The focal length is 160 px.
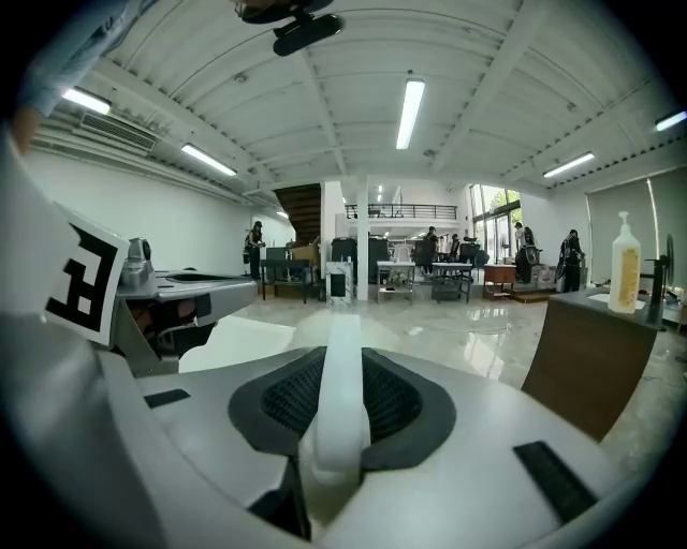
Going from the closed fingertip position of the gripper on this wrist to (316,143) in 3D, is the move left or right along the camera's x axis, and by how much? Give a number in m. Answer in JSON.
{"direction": "left", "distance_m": 0.507}

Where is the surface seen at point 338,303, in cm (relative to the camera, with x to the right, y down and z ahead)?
(-12.4, 68.1, 296.7)

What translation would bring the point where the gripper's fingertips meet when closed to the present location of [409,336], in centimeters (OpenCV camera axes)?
(74.7, 74.0, 160.5)

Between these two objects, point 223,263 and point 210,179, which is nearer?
point 210,179

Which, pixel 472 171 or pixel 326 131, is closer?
pixel 326 131

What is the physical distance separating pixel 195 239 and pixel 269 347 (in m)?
4.17

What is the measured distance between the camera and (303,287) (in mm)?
3229

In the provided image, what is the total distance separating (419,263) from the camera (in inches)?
138.26

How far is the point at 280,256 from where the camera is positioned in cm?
372.1

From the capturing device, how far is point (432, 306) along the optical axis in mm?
2744

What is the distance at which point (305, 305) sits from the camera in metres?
2.98

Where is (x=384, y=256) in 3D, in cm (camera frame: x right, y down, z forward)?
(87.4, -23.9, 351.4)

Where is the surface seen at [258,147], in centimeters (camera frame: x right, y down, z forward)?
(-158.6, -219.0, 233.2)

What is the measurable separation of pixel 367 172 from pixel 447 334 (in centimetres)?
330.4

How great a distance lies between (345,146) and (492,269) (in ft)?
12.32

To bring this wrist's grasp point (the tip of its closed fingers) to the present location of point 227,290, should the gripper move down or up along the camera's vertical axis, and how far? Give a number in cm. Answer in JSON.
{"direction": "up", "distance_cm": 3.3}

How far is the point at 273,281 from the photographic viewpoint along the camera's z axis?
3458mm

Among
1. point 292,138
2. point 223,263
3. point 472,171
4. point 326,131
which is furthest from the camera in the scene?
point 223,263

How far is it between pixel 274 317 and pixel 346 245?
2.11 meters

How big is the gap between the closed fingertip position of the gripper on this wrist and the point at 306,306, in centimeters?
299.8

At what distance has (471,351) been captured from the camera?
49.09 inches

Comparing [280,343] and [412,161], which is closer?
[280,343]

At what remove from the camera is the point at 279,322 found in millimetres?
2150

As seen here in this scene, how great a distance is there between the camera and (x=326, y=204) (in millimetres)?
3797

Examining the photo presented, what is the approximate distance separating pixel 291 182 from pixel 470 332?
14.361ft

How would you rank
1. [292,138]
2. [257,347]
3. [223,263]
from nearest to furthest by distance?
[257,347], [292,138], [223,263]

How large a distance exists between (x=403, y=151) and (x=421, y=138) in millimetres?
489
